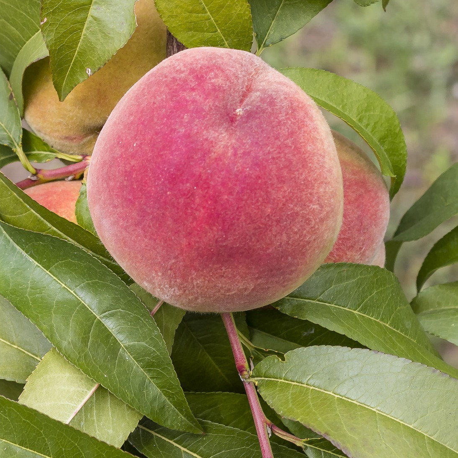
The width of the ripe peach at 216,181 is seven centimetres.
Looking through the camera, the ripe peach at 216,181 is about twenty-four centimetres away.
